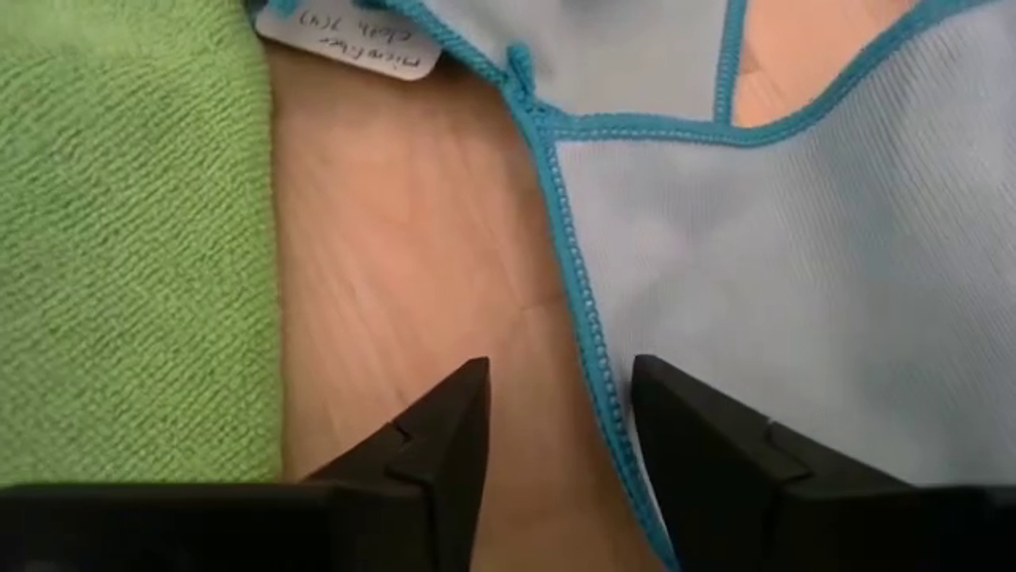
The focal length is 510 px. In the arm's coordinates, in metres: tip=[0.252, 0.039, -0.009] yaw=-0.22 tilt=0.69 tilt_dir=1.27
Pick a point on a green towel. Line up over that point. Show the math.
Green towel: at (143, 391)
Spot straight below the gripper: (555, 381)
Error right in the image ≈ -0.076 m
Error up in the image ≈ -0.007 m
Image right, in the arm's axes = (cos(yaw), sin(yaw)) = (cos(-0.22), sin(-0.22)) = (0.976, -0.218)
Image up, in the arm's axes = (-sin(yaw), cos(yaw)) = (0.218, 0.976)
Move = error right × image right + error up × image up = -0.076 × (0.976, -0.218) + (-0.007) × (0.218, 0.976) = (-0.076, 0.010) m
New position = tip + move = (0.252, 0.039) + (-0.076, 0.010) = (0.176, 0.049) m
Distance to move = √((-0.076)² + 0.010²) = 0.077 m
Lined up already (within 0.02 m)? 0.077 ≥ 0.02, so no
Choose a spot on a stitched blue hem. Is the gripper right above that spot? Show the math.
Stitched blue hem: at (732, 40)
Spot straight below the gripper: (555, 381)
Error right in the image ≈ 0.055 m
Error up in the image ≈ 0.101 m
Image right, in the arm's axes = (cos(yaw), sin(yaw)) = (cos(-0.22), sin(-0.22)) = (0.976, -0.218)
Image up, in the arm's axes = (-sin(yaw), cos(yaw)) = (0.218, 0.976)
Move = error right × image right + error up × image up = 0.055 × (0.976, -0.218) + 0.101 × (0.218, 0.976) = (0.076, 0.087) m
New position = tip + move = (0.252, 0.039) + (0.076, 0.087) = (0.328, 0.126) m
Distance to move = √(0.076² + 0.087²) = 0.116 m
Lined up (within 0.02 m)? 0.116 ≥ 0.02, so no
